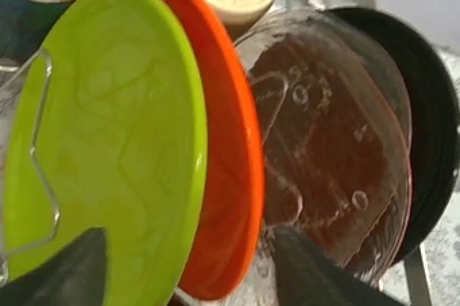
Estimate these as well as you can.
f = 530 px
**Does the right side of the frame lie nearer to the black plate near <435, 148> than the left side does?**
Yes

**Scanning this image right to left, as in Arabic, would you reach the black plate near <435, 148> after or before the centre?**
Before

